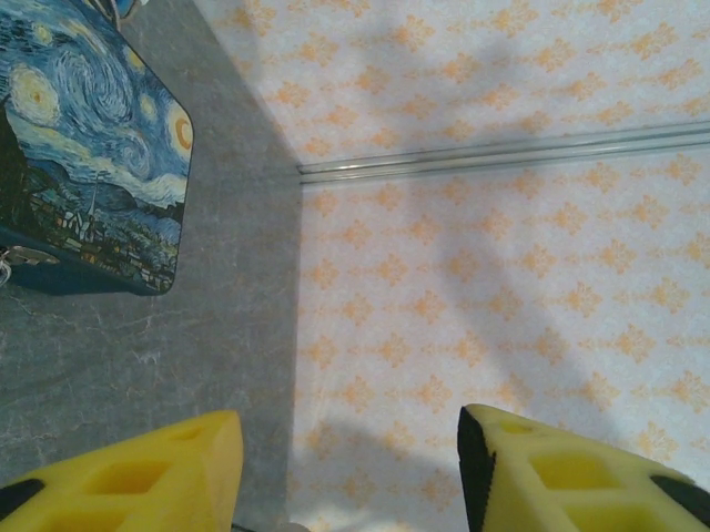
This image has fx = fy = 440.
farther one between pixel (244, 185) and pixel (526, 95) - Pixel (526, 95).
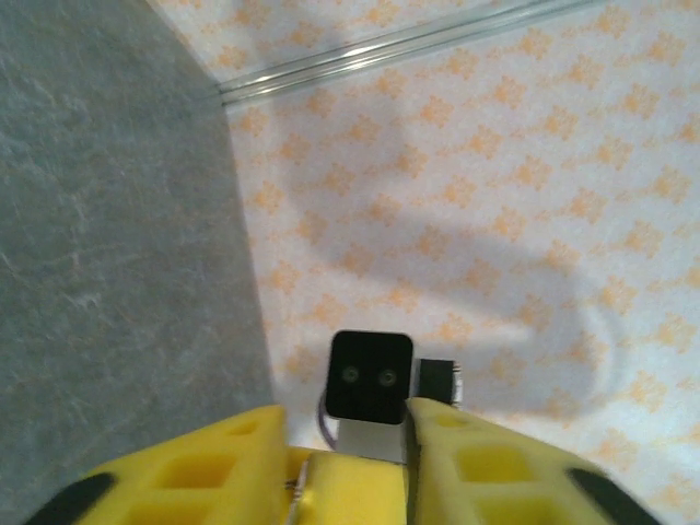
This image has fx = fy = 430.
farther one between pixel (593, 26) and pixel (94, 457) - Pixel (593, 26).
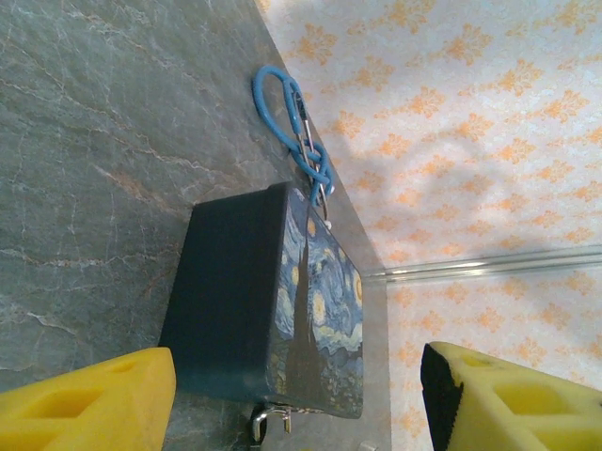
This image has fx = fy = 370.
farther one between pixel (279, 188) and pixel (53, 113) - Pixel (279, 188).
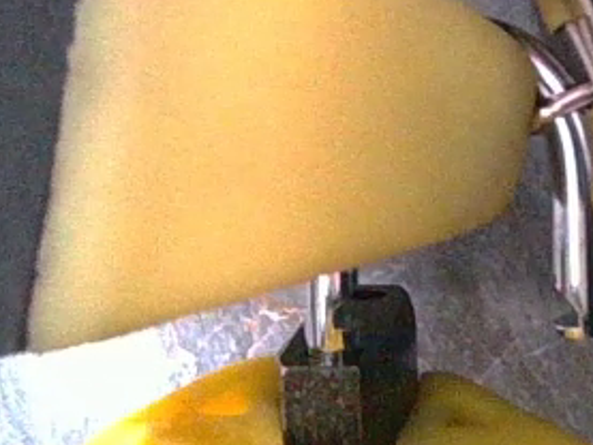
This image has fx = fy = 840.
farther one between pixel (80, 142) and pixel (517, 349) - Pixel (517, 349).
